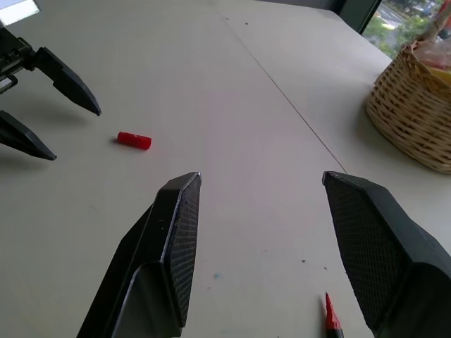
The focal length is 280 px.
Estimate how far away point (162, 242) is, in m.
0.063
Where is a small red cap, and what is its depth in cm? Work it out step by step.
Pixel: (141, 142)
Edge pixels: (118, 136), (150, 144)
Span in the image = sqrt((150 - 118)**2 + (144 - 136)**2) = 33 px
Physical span ~ 3.3 cm
Distance from the camera = focal length * physical span / span in the image = 280 * 3.3 / 33 = 28.0 cm
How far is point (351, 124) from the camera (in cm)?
44.0
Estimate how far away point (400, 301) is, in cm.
6.1
